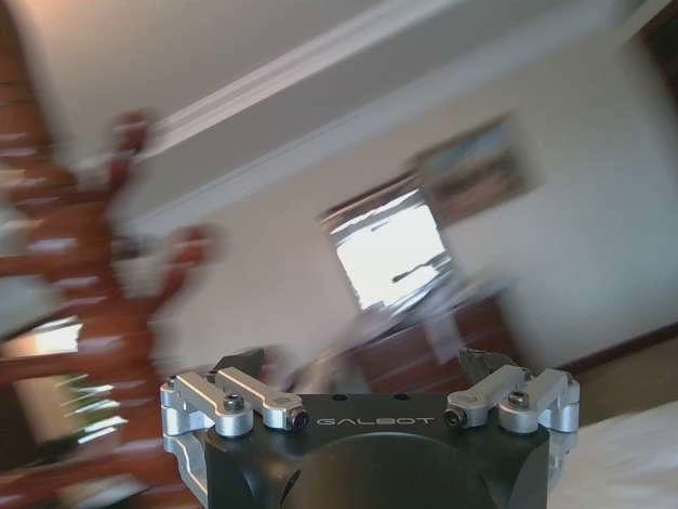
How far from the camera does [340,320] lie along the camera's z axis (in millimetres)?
3286

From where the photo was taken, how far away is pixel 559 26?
2933 millimetres

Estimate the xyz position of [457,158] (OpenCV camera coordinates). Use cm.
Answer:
(87.0, -69.9, 311.2)

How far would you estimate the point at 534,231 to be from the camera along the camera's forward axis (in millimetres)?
3059

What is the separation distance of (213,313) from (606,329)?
2.97 m

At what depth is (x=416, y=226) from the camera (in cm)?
317.1

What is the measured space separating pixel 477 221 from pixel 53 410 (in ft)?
12.41

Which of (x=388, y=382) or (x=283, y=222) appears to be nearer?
(x=388, y=382)

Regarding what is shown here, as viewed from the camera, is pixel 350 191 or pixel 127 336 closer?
pixel 127 336

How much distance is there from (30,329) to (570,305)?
4335 mm

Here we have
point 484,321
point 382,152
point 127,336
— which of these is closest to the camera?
point 127,336

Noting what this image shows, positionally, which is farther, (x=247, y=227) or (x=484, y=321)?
(x=247, y=227)

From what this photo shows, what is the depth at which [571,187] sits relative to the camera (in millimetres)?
3025

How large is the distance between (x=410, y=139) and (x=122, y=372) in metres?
3.07

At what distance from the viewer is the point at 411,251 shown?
10.414 ft

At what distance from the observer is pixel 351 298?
10.755 ft

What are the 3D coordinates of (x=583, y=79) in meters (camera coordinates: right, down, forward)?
(1.711, -1.223, 2.965)

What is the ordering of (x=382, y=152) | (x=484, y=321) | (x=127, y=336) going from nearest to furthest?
(x=127, y=336), (x=484, y=321), (x=382, y=152)

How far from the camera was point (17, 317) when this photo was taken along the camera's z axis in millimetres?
3593

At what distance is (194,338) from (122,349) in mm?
3296

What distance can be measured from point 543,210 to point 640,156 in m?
0.75

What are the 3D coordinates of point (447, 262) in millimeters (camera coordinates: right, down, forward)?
(799, 60, 3142)

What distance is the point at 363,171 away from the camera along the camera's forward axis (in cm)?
323.3
